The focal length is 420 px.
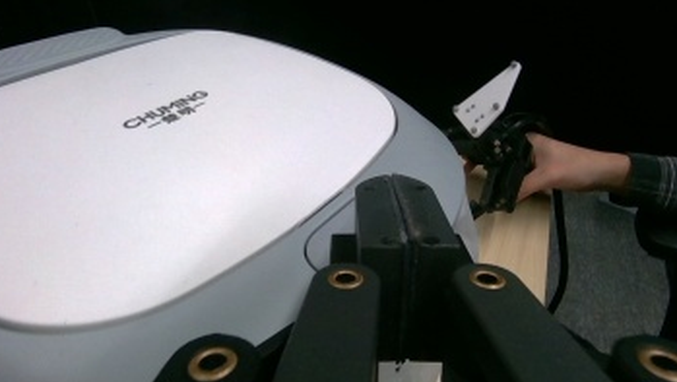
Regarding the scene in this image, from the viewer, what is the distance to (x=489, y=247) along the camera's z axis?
0.465 m

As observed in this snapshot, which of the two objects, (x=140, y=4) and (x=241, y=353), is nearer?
(x=241, y=353)

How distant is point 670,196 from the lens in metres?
0.434

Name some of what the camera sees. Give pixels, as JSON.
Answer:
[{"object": "white lid", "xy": [136, 173]}, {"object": "latch button", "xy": [322, 241]}]

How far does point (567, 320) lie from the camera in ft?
3.750

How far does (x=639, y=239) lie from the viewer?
0.462 m

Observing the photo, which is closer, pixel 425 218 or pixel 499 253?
pixel 425 218

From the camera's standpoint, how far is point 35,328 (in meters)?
0.106

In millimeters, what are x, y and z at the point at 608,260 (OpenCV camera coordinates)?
(861, 223, 1311)

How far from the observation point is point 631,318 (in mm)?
1153

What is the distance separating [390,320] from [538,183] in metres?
0.433

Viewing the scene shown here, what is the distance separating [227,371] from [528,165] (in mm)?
470

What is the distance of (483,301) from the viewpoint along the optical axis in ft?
0.220

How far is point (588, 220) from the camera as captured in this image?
4.760 ft

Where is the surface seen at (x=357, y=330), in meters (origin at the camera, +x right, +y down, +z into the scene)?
(0.003, 0.020, 0.061)

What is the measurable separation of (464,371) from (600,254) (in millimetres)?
1513

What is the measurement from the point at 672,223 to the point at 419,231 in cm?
50.7
